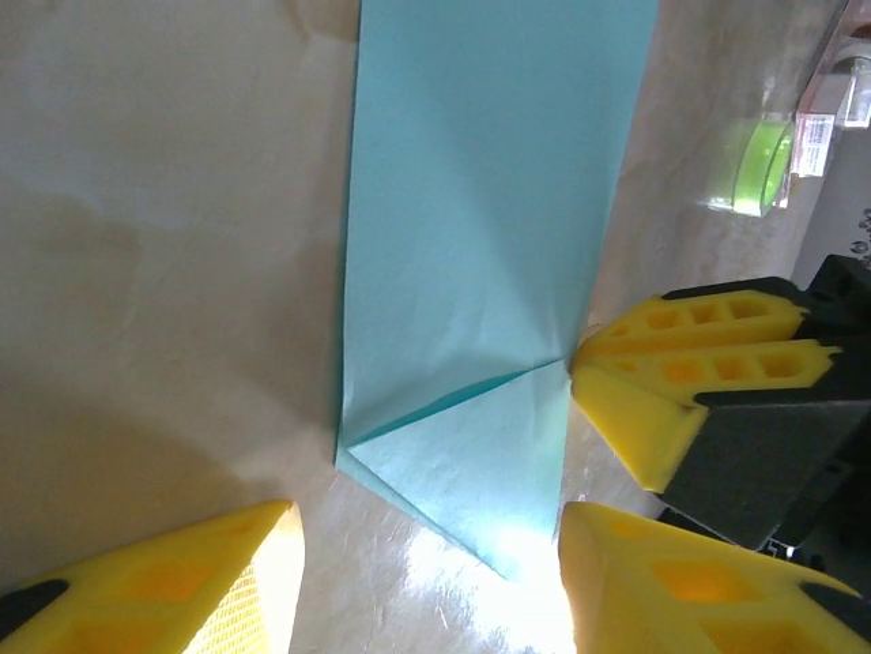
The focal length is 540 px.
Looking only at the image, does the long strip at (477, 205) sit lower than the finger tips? No.
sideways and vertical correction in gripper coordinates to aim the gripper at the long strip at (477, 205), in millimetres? right: 9, up: 47
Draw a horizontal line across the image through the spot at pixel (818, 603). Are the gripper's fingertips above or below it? Above.
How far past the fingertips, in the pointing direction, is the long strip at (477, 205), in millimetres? 40
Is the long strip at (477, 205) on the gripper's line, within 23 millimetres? No.
